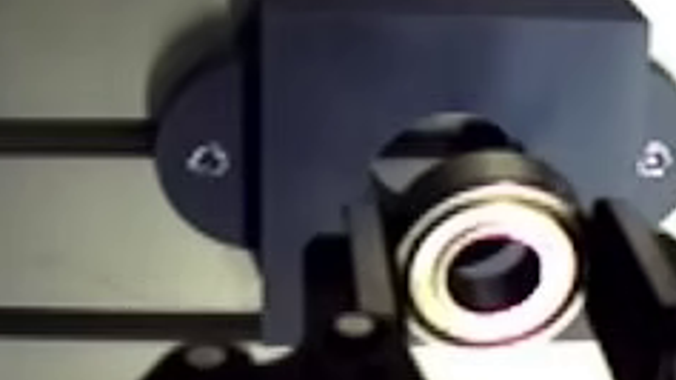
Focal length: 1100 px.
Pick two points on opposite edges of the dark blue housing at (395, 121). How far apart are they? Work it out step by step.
Real size ~ 10.3 cm
Opposite edges: (168, 196), (647, 38)
Size in the image = sqrt((647 - 168)**2 + (196 - 38)**2) = 504 px
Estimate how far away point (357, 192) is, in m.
0.214
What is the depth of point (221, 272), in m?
0.252
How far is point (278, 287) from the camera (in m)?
0.223
